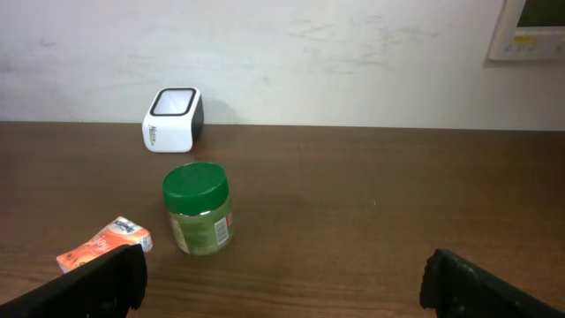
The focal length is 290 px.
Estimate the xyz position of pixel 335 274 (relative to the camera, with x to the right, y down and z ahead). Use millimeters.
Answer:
(56, 119, 292)

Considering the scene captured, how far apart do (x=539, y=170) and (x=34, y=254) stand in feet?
2.347

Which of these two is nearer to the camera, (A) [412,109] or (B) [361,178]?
(B) [361,178]

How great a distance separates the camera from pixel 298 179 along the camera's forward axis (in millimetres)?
445

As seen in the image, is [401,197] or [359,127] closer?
[401,197]

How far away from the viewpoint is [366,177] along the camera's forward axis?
0.449 m

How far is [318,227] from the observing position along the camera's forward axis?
0.353 meters

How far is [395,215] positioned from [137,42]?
571 mm

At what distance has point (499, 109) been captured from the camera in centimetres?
57.1

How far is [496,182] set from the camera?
43.0cm

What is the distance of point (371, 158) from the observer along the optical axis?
0.499 meters

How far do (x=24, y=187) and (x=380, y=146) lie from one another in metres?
0.597

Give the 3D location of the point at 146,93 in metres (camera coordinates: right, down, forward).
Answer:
(-0.293, -0.142, 0.625)

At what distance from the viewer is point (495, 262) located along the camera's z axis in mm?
301

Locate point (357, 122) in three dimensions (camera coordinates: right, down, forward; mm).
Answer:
(167, -76, 613)

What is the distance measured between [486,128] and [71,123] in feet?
3.047

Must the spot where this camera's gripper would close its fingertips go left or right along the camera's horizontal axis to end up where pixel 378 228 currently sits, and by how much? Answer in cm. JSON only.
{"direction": "right", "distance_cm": 12.0}

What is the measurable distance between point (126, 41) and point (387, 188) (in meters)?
0.566

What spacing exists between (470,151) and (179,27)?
0.594 meters

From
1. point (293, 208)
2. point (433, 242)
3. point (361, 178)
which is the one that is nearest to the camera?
point (433, 242)

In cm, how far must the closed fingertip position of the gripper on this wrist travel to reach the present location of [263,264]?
22.4

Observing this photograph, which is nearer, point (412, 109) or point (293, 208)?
point (293, 208)

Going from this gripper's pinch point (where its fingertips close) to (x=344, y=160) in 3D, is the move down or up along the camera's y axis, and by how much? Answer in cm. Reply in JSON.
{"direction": "up", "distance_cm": 3.1}

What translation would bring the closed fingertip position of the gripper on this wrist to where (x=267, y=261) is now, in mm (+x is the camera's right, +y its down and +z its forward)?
(-14, 76, 214)

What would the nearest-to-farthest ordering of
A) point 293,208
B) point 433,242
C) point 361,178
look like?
point 433,242 < point 293,208 < point 361,178

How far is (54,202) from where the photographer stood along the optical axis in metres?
0.403

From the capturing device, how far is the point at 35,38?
589 mm
